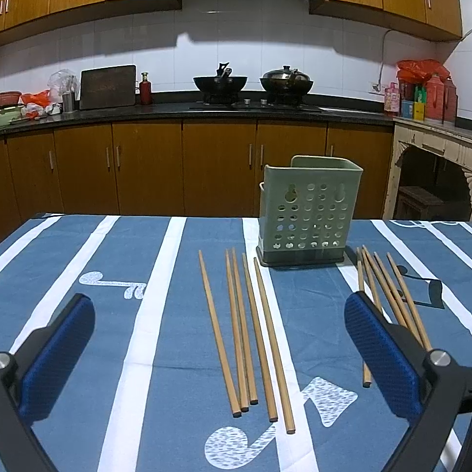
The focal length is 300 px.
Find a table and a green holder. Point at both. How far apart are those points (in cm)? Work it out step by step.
Table: pixel (134, 266), depth ≈ 40.4 cm
Green holder: pixel (304, 212), depth ≈ 38.1 cm
Difference across the image ≈ 24.1 cm
Depth difference = 40.4 − 38.1 = 2.3 cm
Distance = √(difference across the image² + depth difference²) = √(24.1² + 2.3²) = 24.2 cm
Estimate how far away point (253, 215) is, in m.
1.656
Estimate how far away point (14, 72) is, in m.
1.803
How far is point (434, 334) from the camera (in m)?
0.262
